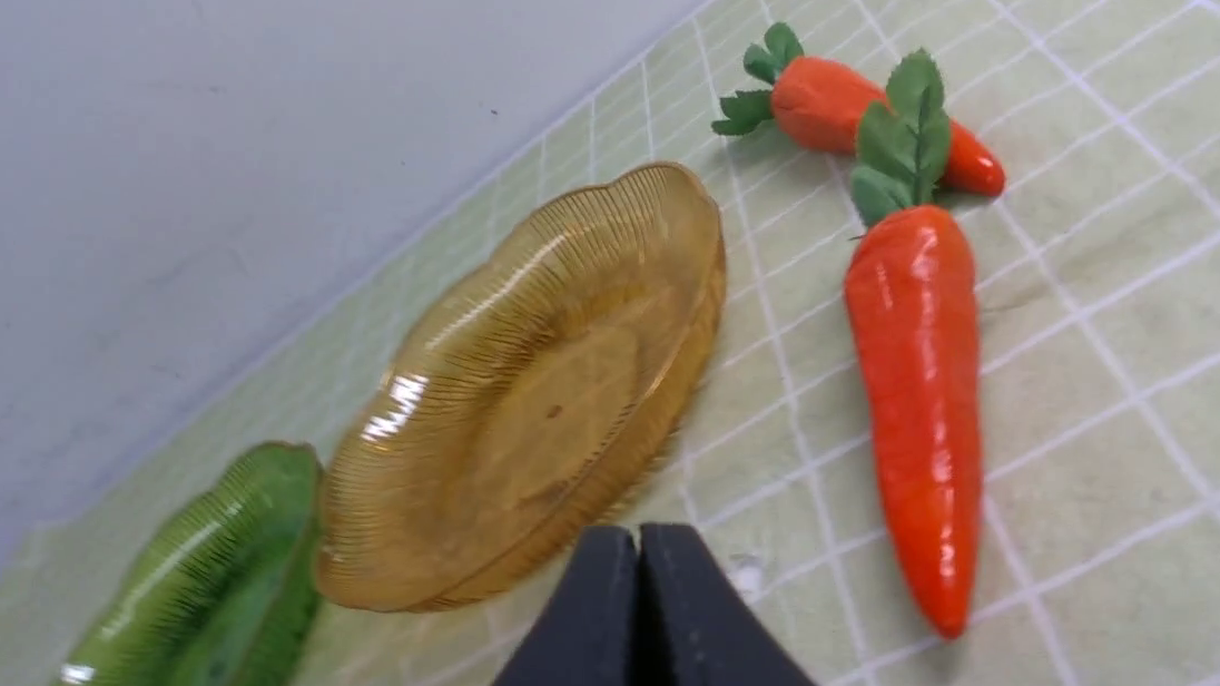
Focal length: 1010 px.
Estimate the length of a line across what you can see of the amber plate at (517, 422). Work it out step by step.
True size: about 23.0 cm
Edge pixels: (323, 595), (720, 227)
Size in pixels = sqrt((720 - 323)^2 + (595 - 227)^2) = 541 px
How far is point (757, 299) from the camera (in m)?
0.424
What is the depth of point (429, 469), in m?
0.512
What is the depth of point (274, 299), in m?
0.890
